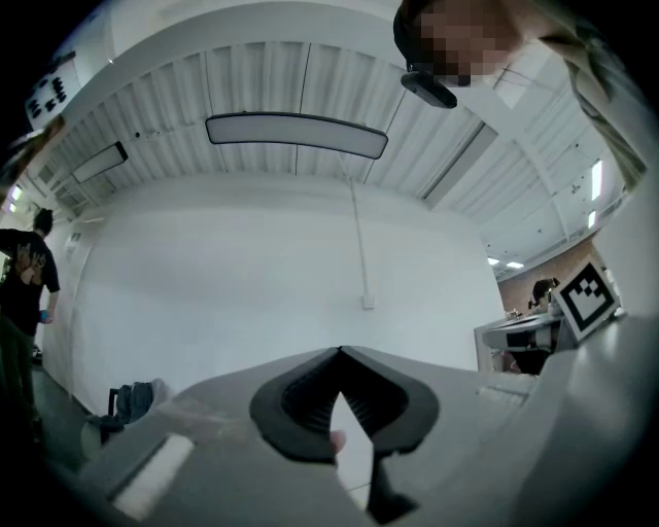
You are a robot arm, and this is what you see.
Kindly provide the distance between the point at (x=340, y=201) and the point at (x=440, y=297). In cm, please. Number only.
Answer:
120.1
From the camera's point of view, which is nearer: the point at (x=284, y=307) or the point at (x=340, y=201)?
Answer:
point at (x=284, y=307)
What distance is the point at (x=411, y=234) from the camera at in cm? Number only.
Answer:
135.2
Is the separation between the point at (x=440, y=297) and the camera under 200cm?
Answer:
yep
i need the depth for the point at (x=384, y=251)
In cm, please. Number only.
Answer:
119.0
